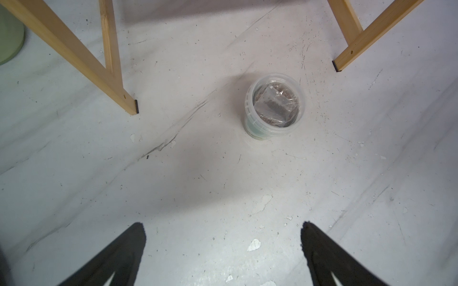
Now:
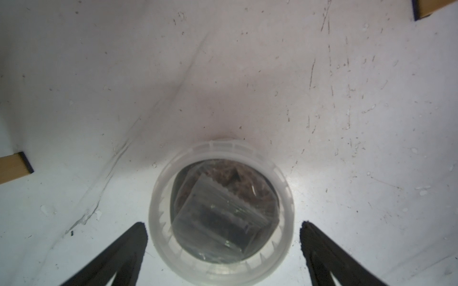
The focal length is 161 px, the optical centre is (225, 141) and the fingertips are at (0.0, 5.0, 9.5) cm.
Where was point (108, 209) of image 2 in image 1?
[181, 141]
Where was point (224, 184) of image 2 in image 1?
[277, 90]
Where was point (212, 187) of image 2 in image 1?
[273, 89]
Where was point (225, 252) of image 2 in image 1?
[277, 118]
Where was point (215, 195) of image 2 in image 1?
[274, 92]
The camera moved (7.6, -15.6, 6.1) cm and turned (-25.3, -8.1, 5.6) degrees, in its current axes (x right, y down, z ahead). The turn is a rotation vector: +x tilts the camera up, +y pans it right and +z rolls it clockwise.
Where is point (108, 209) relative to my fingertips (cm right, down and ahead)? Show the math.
In image 1: (181, 141)
Lens distortion: small
Without the rotation = (181, 141) rotated by (25.3, 8.1, -5.6) degrees = (198, 70)
Parallax in y = 70 - 209 = -139 px
Pixels from centre = 70 - 141 = -71 px
Depth = (focal length * move down - pixels from centre * move ahead) / parallax = (161 * (-15.6) - (-71) * 6.1) / (-139) = (-2511.6 - (-433.1)) / (-139) = -2078.5 / (-139) = 15.0 cm
Right of the camera ≈ -10.9 cm
Down from the camera ≈ 6.0 cm
From the fingertips = (right, down, depth) - fingertips = (-10.9, 6.0, 15.0) - (0.0, 5.0, 9.5) = (-10.9, 1.0, 5.5) cm
Is that point where the fingertips would close? no
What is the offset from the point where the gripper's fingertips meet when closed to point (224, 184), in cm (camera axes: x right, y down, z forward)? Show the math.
In image 1: (277, 90)
Lens distortion: small
Without the rotation = (277, 90) rotated by (25.3, 8.1, -5.6) degrees = (314, -26)
Parallax in y = -26 - 184 = -210 px
Pixels from centre = -26 - 141 = -167 px
Depth = (focal length * move down - pixels from centre * move ahead) / parallax = (161 * (-15.6) - (-167) * 6.1) / (-210) = (-2511.6 - (-1018.7)) / (-210) = -1492.9 / (-210) = 7.1 cm
Right of the camera = (x - centre x) * depth / focal length = (224 - 225) * 7.1 / 161 = 0.0 cm
Down from the camera = (y - centre y) * depth / focal length = (184 - 141) * 7.1 / 161 = 1.9 cm
From the fingertips = (right, down, depth) - fingertips = (0.0, 1.9, 7.1) - (0.0, 5.0, 9.5) = (0.0, -3.1, -2.4) cm
Is that point where the fingertips would close? no
